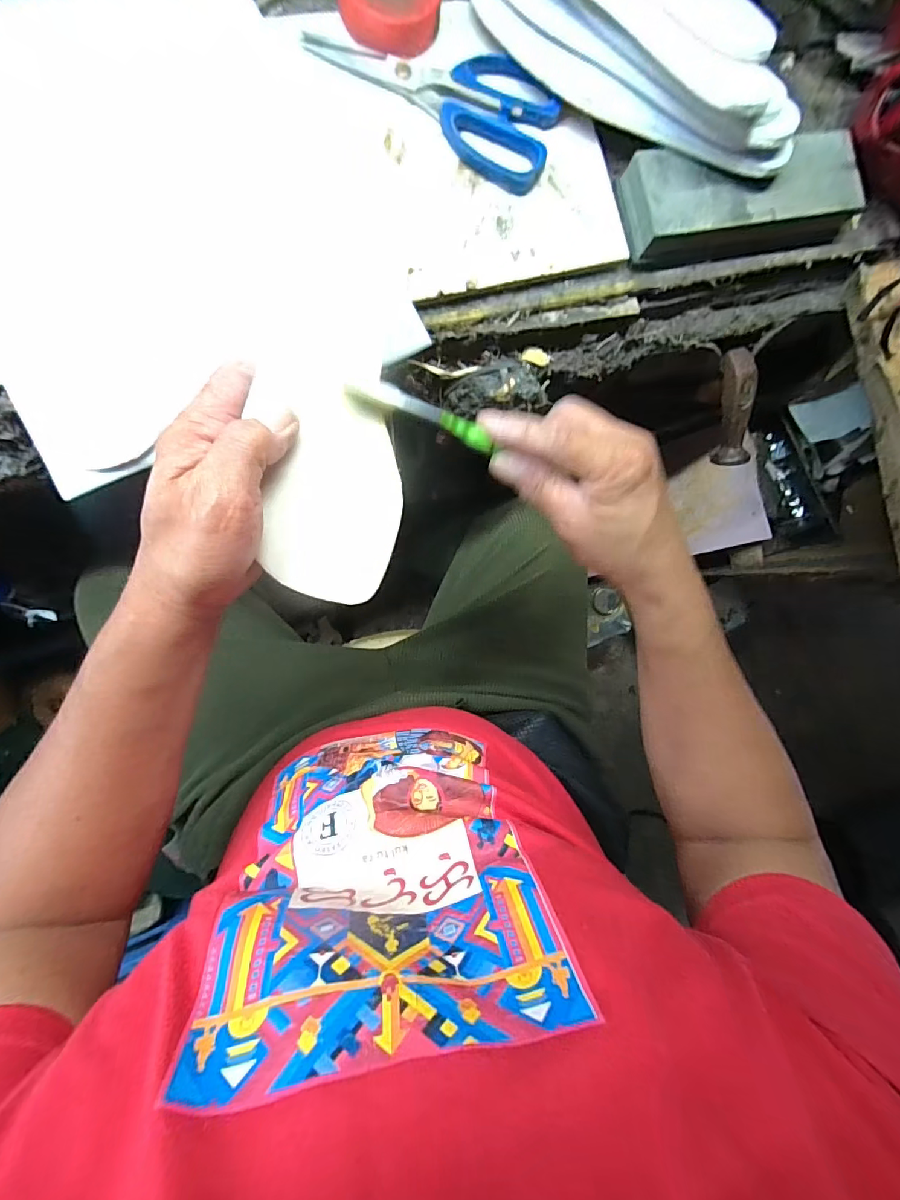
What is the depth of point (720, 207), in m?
0.340
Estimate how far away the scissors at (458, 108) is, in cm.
32.5
